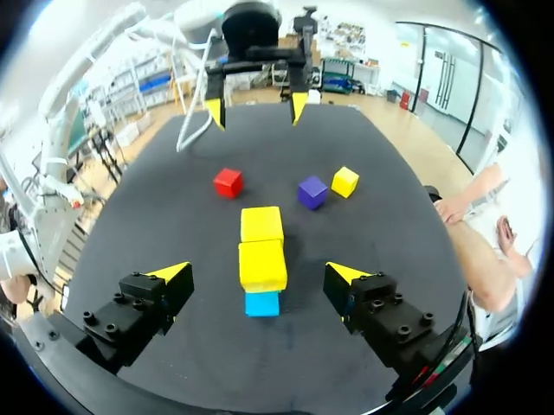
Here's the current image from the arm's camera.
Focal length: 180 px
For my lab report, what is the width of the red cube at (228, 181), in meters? 0.043 meters or so.
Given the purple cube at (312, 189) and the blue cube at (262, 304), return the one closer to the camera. That's the blue cube.
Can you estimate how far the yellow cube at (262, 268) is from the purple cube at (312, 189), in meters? Just about 0.156 meters.
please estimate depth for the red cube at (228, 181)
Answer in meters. 0.260 meters, roughly.
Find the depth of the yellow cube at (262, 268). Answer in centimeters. Depth: 11.4 centimeters.
